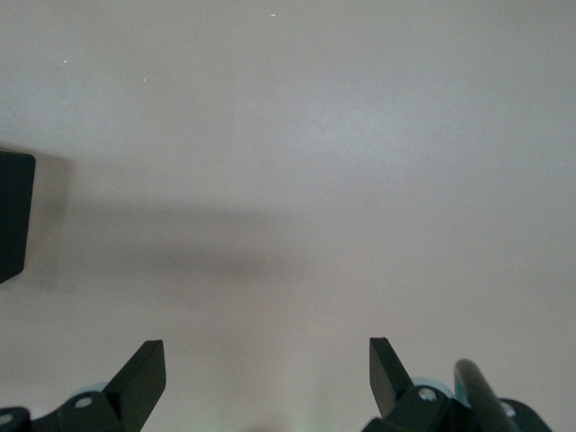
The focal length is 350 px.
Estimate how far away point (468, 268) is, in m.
0.63
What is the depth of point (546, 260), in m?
0.62
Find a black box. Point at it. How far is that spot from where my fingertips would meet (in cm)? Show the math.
Where the fingertips would meet: pixel (267, 344), depth: about 16.4 cm
Black box: pixel (13, 211), depth: about 57.9 cm
Ahead = object depth - fingertip depth = 57.9 - 16.4 = 41.5 cm
Right of the fingertips: about -45.3 cm
Down from the fingertips: about -6.9 cm
Distance = sqrt(ahead^2 + right^2 + down^2) = sqrt(41.5^2 + (-45.3)^2 + (-6.9)^2) = 61.8 cm
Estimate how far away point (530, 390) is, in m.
0.66
